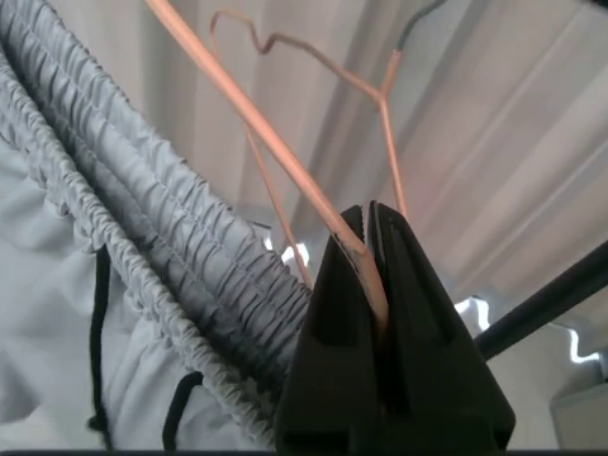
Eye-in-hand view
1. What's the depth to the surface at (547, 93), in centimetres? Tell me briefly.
Along the camera's viewing axis, the surface at (547, 93) is 83.3 cm out.
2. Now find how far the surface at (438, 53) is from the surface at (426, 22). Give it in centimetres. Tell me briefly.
A string stretched from the surface at (426, 22) to the surface at (438, 53) would measure 6.3 cm.
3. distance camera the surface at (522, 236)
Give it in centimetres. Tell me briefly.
The surface at (522, 236) sits 107.7 cm from the camera.
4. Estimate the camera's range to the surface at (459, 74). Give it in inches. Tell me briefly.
From the lens, the surface at (459, 74) is about 33.3 in away.
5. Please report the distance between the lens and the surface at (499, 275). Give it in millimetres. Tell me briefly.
Looking through the camera, the surface at (499, 275) is about 1271 mm away.
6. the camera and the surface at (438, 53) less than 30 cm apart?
no
